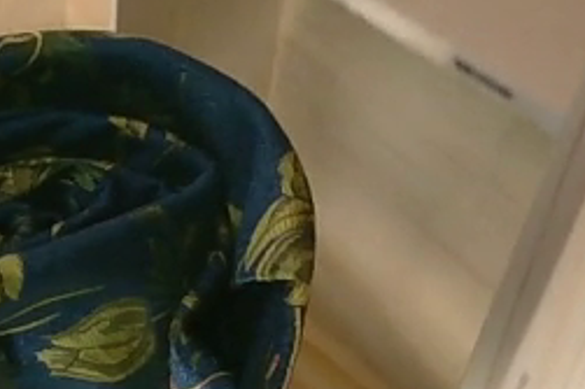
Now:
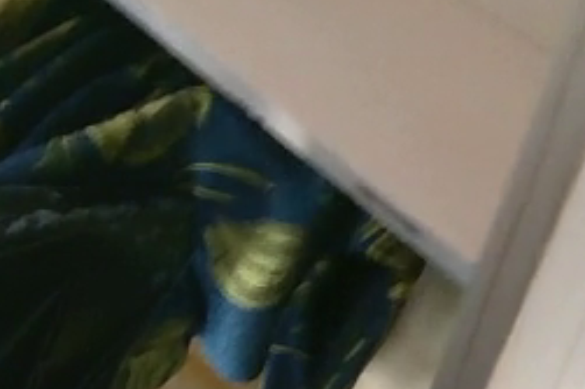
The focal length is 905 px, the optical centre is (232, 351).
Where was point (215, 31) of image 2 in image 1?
out of view
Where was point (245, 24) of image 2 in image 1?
out of view
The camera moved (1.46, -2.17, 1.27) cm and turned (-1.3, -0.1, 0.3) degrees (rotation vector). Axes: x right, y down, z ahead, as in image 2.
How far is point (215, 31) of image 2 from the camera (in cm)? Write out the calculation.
Same point in image 1: out of view, so can't triangulate
Estimated depth: about 12.1 cm
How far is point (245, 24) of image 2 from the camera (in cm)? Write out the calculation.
Same point in image 1: out of view, so can't triangulate
Estimated depth: about 12.3 cm
